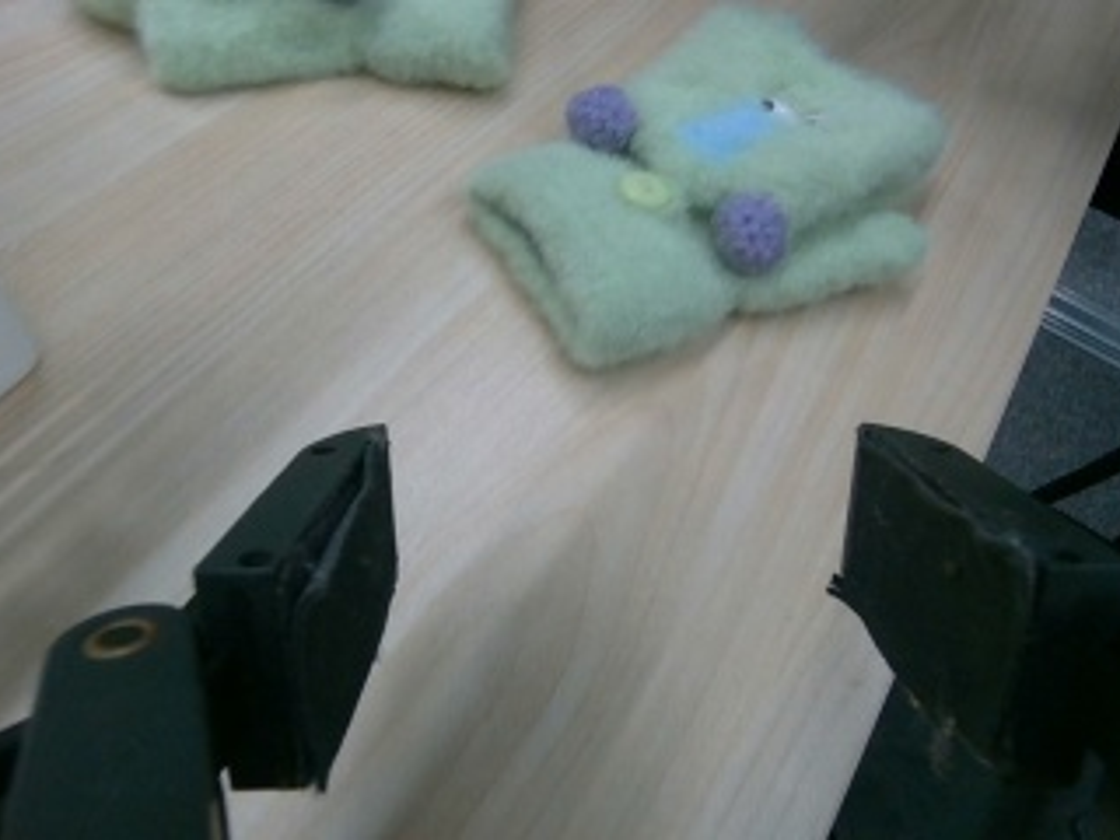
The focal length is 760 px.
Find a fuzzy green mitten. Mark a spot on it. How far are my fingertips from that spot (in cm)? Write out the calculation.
Where the fingertips would meet: pixel (628, 470), depth ≈ 11.4 cm
Fuzzy green mitten: pixel (708, 211), depth ≈ 16.3 cm
Ahead = object depth − fingertip depth = 16.3 − 11.4 = 4.9 cm
Right of the fingertips ≈ 2.2 cm
Down from the fingertips ≈ -5.2 cm
Distance = √(ahead² + right² + down²) = √(4.9² + 2.2² + (-5.2)²) = 7.5 cm
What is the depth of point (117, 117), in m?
0.176
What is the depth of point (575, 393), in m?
0.158
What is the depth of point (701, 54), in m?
0.188
